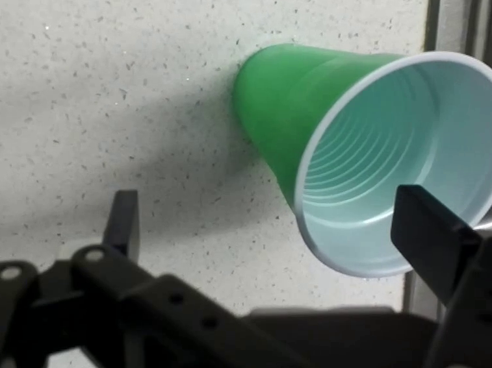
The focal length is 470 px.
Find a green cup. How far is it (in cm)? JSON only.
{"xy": [364, 123], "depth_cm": 24.8}
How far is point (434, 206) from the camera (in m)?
0.140
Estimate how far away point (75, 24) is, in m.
0.243
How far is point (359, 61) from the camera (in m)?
0.176
